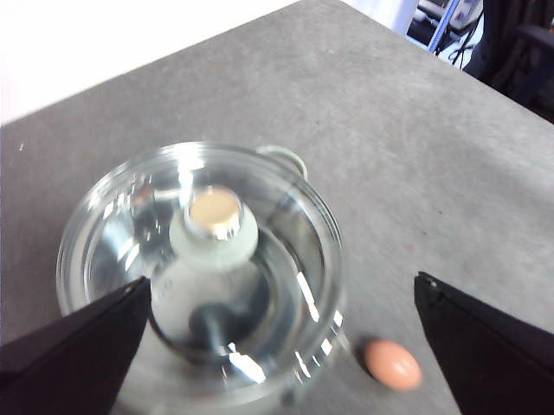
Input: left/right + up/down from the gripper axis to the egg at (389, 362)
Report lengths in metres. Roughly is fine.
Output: 0.11 metres to the right / 0.22 metres down
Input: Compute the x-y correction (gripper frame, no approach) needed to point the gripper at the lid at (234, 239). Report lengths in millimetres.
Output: 39 millimetres to the left / 61 millimetres down
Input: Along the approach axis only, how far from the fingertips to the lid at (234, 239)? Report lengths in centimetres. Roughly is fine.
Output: 17 centimetres
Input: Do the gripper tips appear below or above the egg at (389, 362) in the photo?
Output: above
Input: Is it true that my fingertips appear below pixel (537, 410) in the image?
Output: no
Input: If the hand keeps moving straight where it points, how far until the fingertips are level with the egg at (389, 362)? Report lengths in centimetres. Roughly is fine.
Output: 21 centimetres
